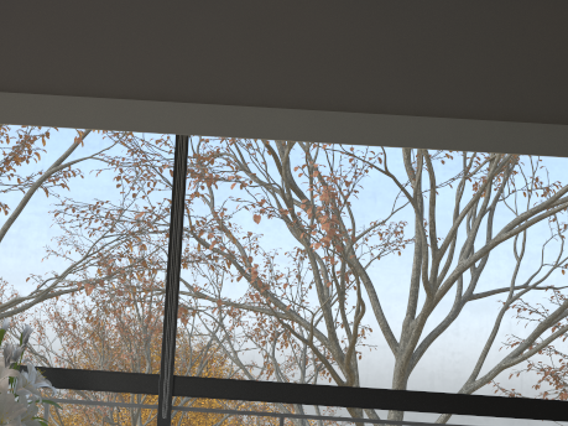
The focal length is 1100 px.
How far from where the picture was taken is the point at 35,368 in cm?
484

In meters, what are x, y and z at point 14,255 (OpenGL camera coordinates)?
(-1.73, -0.27, -6.92)

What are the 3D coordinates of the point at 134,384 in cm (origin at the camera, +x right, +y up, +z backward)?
(-67, -77, -486)

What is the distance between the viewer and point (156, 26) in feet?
16.8

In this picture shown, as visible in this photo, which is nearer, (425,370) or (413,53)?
(413,53)

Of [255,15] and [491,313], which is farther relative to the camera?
[491,313]

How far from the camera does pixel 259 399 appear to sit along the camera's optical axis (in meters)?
4.90

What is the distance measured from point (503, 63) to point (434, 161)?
6.84 feet

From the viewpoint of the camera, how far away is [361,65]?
5184 millimetres

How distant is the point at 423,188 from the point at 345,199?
973 centimetres

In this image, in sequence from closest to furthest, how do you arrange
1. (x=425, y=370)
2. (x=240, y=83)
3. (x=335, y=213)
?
(x=240, y=83), (x=425, y=370), (x=335, y=213)

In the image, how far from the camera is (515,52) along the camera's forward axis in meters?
5.25

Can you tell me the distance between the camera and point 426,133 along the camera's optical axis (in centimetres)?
514

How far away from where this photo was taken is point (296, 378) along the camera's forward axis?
6620mm

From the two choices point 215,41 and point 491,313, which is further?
point 491,313

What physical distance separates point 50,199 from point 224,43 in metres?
2.42

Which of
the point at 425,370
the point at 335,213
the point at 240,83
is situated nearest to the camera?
the point at 240,83

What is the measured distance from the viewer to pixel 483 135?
16.9 feet

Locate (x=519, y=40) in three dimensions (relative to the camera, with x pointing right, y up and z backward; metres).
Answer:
(1.09, 0.80, -5.27)

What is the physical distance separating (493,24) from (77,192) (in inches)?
120

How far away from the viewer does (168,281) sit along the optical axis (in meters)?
4.94

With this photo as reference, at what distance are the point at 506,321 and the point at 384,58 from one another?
7.71 feet

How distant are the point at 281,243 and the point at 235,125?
198 cm
